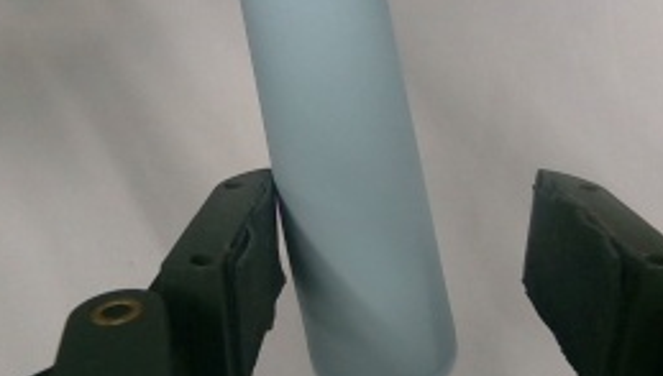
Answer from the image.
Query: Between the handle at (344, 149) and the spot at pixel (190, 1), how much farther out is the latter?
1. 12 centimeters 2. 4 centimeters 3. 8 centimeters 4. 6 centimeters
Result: 1
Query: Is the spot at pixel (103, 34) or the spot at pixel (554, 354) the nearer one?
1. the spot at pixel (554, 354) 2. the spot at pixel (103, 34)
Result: 1
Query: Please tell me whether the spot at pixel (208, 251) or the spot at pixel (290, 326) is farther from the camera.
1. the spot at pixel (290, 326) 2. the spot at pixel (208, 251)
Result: 1
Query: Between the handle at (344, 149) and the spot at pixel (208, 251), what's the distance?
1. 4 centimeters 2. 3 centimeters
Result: 2
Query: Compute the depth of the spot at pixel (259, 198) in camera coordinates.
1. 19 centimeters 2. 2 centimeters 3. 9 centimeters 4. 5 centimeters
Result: 3
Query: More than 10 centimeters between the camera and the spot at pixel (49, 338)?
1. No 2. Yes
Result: 2
